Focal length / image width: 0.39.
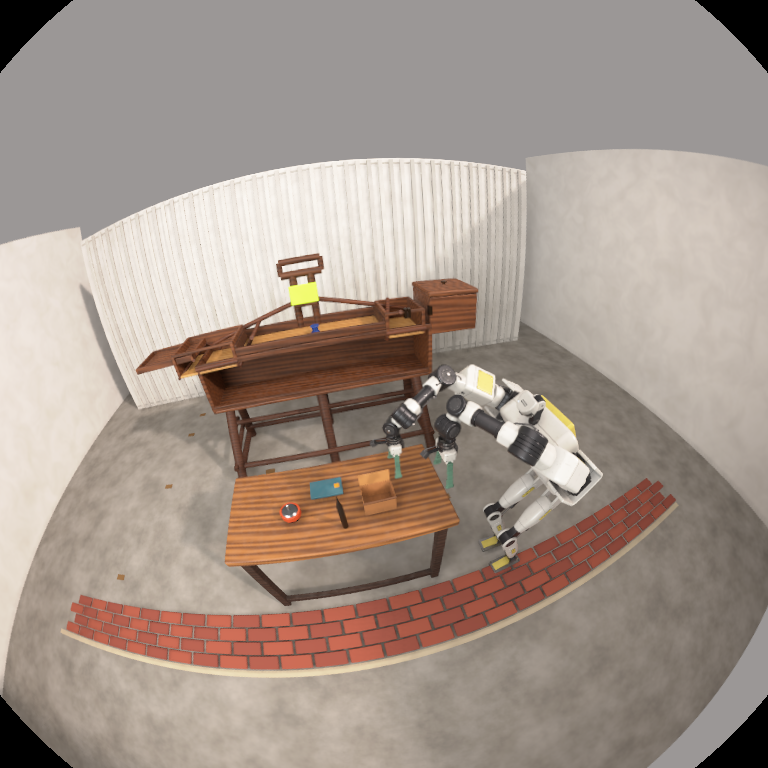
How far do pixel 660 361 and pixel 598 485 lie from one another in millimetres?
2053

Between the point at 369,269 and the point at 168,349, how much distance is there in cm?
266.9

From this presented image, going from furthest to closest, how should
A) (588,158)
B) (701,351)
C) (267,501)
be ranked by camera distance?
(588,158)
(701,351)
(267,501)

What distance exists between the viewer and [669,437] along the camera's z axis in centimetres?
245.7

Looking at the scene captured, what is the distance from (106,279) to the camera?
2774 mm

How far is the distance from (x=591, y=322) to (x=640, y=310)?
0.996 m

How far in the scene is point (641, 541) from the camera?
1585 mm

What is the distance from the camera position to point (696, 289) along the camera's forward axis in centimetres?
191.4

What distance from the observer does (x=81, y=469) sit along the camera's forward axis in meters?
2.600

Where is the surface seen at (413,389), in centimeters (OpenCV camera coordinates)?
(27.5, 5.1, 276.5)

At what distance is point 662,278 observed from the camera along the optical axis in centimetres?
236.8

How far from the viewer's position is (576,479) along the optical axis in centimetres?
80.3

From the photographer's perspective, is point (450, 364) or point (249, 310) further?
point (450, 364)

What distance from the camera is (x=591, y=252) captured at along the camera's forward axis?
3.441 metres

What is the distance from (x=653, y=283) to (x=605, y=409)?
1.795 m

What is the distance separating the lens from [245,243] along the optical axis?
321.9 cm

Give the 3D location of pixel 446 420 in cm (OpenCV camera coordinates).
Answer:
(21.5, 12.5, 100.3)

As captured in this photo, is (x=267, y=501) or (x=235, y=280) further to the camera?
(x=235, y=280)

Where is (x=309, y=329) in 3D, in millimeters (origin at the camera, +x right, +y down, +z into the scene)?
(-659, -482, 2549)

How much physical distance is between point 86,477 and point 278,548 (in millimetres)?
3842

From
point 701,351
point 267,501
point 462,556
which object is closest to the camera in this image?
point 267,501

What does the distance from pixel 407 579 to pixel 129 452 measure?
12.761 ft

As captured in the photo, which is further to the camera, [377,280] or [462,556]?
[377,280]
